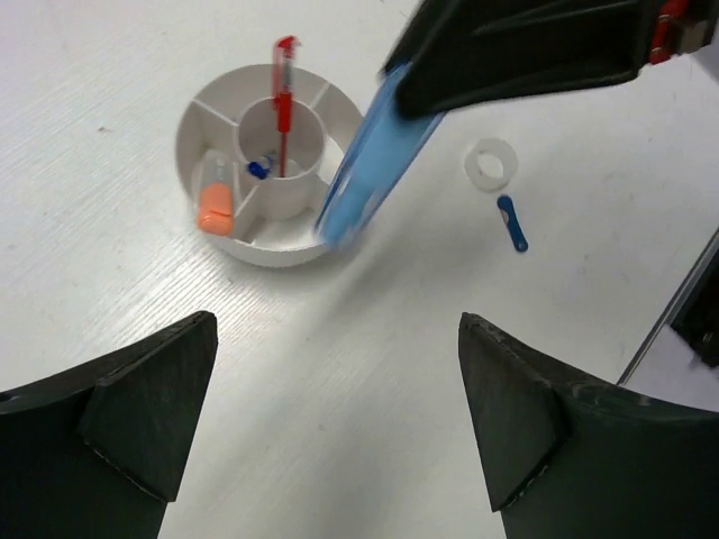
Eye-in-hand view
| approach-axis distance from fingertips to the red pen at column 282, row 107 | 0.197 m |
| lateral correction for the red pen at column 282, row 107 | left |
